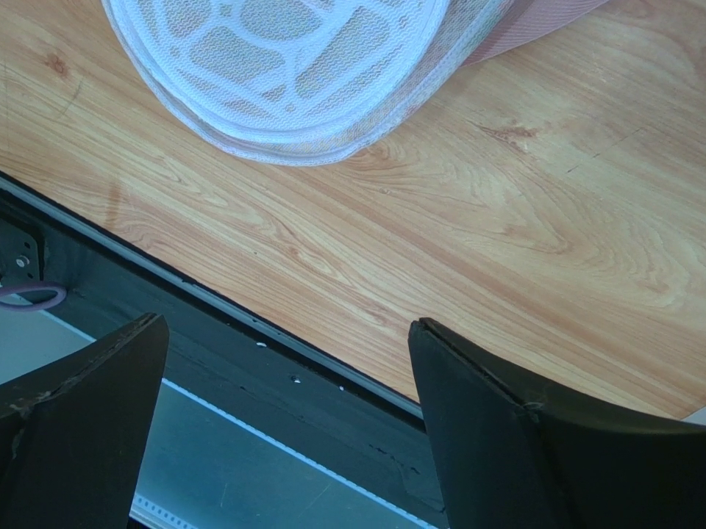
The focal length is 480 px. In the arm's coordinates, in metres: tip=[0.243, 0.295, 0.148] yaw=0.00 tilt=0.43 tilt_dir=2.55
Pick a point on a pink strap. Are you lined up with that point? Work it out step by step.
Pink strap: at (507, 35)
Where the gripper would land: (377, 151)
Gap right in the picture ≈ 0.050 m
Gap up in the picture ≈ 0.060 m
Picture right, in the arm's axes = (cos(yaw), sin(yaw)) = (cos(0.00), sin(0.00)) = (1.000, 0.000)
Picture up, in the arm's axes = (-sin(yaw), cos(yaw)) = (0.000, 1.000)
Move = gap right * picture right + gap up * picture up = 0.050 * (1.000, 0.000) + 0.060 * (0.000, 1.000) = (0.050, 0.060) m
Target = tip + move = (0.243, 0.295) + (0.050, 0.060) = (0.293, 0.355) m
Distance to move = sqrt(0.050^2 + 0.060^2) = 0.078 m
Lined up (within 0.02 m)? 0.078 >= 0.02, so no
